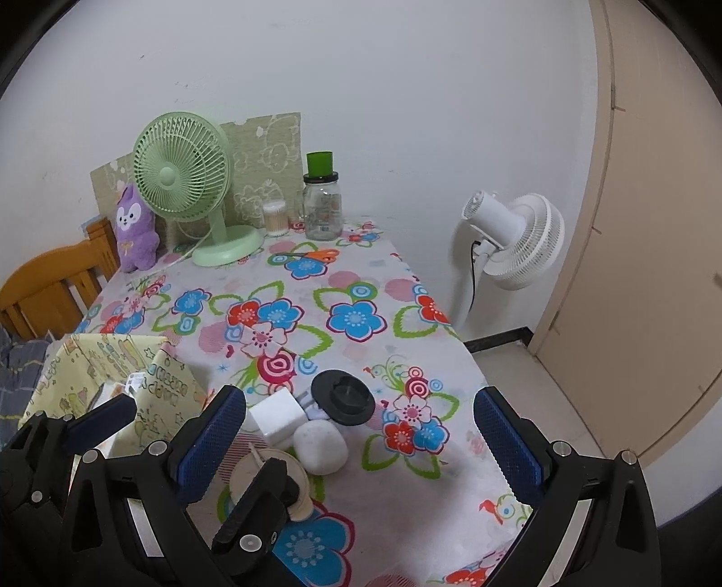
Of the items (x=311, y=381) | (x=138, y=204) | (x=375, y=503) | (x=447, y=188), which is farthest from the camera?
(x=447, y=188)

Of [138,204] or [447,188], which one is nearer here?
[138,204]

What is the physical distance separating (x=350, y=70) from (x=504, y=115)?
1.503ft

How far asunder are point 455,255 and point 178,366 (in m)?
0.840

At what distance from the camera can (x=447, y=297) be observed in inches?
38.42

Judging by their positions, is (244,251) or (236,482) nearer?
(236,482)

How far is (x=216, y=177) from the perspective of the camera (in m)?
0.399

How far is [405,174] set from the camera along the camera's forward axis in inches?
27.00

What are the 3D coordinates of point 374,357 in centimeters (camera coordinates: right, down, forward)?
(1.7, 7.6, 32.7)

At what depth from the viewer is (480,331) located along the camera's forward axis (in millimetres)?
1173

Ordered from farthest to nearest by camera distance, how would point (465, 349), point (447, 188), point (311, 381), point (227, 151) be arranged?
1. point (447, 188)
2. point (227, 151)
3. point (465, 349)
4. point (311, 381)

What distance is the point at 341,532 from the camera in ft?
0.539

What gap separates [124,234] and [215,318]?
1.291ft

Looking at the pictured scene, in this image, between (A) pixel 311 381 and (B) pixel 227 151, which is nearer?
(A) pixel 311 381

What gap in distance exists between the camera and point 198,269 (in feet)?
1.670

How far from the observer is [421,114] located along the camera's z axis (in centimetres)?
59.4

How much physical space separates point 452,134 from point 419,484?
0.770 meters

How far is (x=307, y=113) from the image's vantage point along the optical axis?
1.778 ft

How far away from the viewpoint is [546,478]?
50mm

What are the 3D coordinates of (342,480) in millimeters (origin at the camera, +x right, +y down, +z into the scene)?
(-16, 164, 205)

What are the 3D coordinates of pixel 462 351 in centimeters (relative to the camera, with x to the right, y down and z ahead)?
(12.9, 7.2, 33.2)

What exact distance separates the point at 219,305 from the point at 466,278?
81.0 cm

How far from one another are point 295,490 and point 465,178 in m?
0.818
